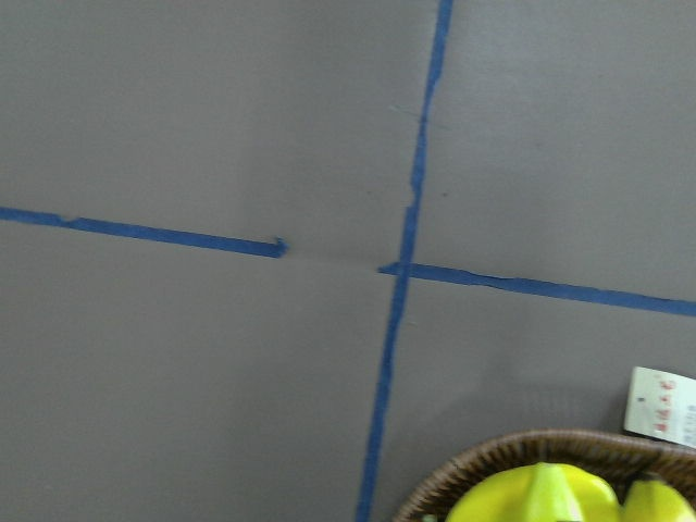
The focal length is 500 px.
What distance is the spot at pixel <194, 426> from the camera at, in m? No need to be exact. Estimated at 0.37 m.
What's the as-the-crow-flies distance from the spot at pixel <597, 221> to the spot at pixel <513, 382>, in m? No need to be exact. Close to 0.13 m.
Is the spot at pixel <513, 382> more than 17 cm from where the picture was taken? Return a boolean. true
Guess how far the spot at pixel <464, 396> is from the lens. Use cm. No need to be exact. 35 cm.
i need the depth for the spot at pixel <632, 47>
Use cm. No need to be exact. It's 36 cm away.
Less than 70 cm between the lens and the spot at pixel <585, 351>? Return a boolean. true
